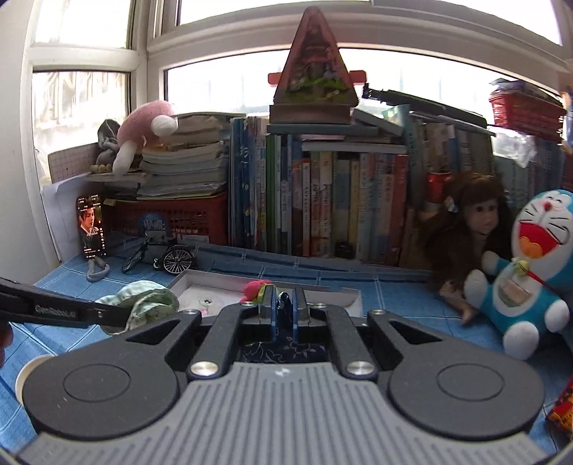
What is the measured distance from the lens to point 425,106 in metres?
0.453

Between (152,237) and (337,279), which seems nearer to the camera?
(337,279)

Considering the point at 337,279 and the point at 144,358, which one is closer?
the point at 144,358

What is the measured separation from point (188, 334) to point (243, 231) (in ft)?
1.602

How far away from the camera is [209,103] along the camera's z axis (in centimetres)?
70.9

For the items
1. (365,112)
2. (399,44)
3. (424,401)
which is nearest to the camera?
(424,401)

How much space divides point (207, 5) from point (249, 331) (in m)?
0.933

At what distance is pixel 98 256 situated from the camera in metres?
0.542

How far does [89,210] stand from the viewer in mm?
535

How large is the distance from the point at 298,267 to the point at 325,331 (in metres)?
0.439

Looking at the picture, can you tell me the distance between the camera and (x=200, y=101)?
715 mm

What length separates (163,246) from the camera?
549 mm

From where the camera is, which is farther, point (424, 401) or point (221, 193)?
point (221, 193)

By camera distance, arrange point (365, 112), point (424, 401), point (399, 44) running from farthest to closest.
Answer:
point (399, 44)
point (365, 112)
point (424, 401)

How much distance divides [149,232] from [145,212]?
1.89 inches

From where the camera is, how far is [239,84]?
2.195 ft

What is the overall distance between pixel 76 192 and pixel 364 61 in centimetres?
81.1

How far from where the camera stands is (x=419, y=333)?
0.234 feet

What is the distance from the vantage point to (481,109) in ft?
1.657

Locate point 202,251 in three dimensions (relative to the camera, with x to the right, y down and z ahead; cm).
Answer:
(-17.5, 5.0, 55.1)

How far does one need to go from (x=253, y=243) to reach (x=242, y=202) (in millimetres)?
89

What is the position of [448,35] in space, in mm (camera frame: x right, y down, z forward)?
(417, -492, 445)

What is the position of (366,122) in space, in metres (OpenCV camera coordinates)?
(0.156, -0.200, 0.460)
